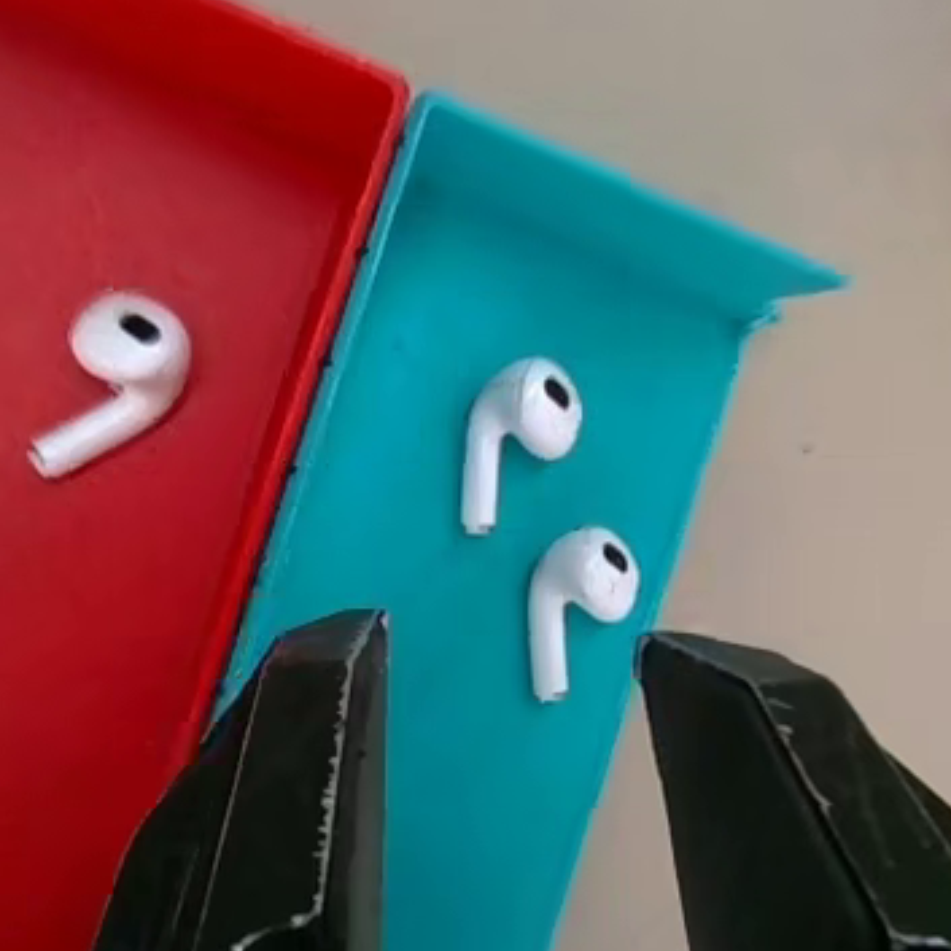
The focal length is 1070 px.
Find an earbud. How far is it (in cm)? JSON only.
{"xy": [125, 338], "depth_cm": 15.7}
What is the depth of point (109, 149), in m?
0.167
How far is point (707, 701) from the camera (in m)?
0.084
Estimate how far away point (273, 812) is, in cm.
6.7
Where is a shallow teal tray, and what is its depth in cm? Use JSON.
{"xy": [515, 249], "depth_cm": 18.0}
